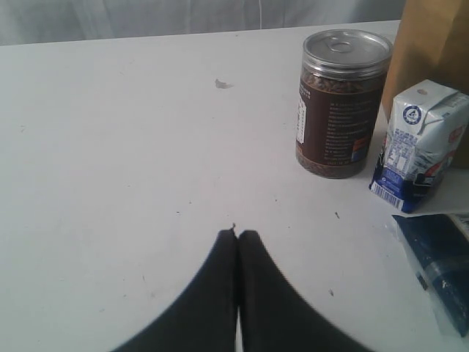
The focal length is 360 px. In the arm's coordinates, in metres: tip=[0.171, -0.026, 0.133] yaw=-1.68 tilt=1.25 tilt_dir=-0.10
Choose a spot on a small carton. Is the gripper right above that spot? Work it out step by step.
Small carton: pixel (429, 120)
Where the gripper would land: below the picture
Gap right in the picture ~ 0.136 m
Gap up in the picture ~ 0.146 m
Picture right, in the arm's axes = (cos(yaw), sin(yaw)) = (cos(-1.68), sin(-1.68)) = (-0.109, -0.994)
Picture up, in the arm's axes = (-sin(yaw), cos(yaw)) = (0.994, -0.109)
Move = gap right * picture right + gap up * picture up = 0.136 * (-0.109, -0.994) + 0.146 * (0.994, -0.109) = (0.130, -0.151) m
Goal = tip + move = (0.171, -0.026) + (0.130, -0.151) = (0.301, -0.177) m
Distance to move = sqrt(0.130**2 + (-0.151)**2) = 0.199 m
Lined up (within 0.02 m)? 0.199 >= 0.02, so no
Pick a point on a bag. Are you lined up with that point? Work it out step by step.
Bag: pixel (432, 39)
Where the gripper would land: below the picture
Gap right in the picture ~ 0.161 m
Gap up in the picture ~ 0.222 m
Picture right, in the arm's axes = (cos(yaw), sin(yaw)) = (cos(-1.68), sin(-1.68)) = (-0.109, -0.994)
Picture up, in the arm's axes = (-sin(yaw), cos(yaw)) = (0.994, -0.109)
Move = gap right * picture right + gap up * picture up = 0.161 * (-0.109, -0.994) + 0.222 * (0.994, -0.109) = (0.203, -0.184) m
Goal = tip + move = (0.171, -0.026) + (0.203, -0.184) = (0.374, -0.210) m
Distance to move = sqrt(0.203**2 + (-0.184)**2) = 0.274 m
Lined up (within 0.02 m)? 0.274 >= 0.02, so no
